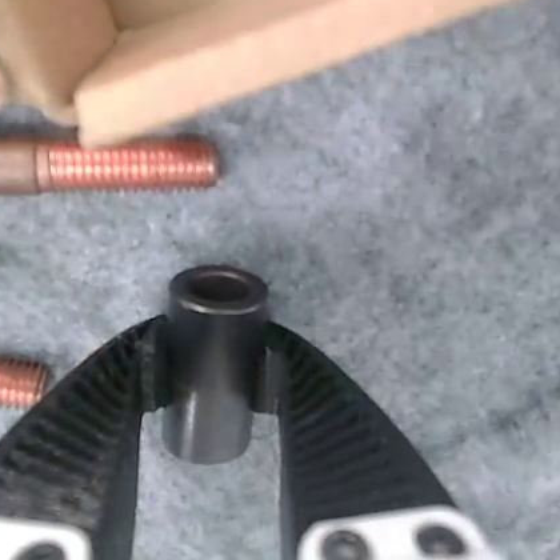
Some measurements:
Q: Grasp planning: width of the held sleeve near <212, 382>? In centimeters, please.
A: about 2.1 centimeters
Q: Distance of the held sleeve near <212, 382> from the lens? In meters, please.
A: about 0.108 meters
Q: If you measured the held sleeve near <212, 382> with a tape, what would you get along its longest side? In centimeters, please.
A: about 3.8 centimeters
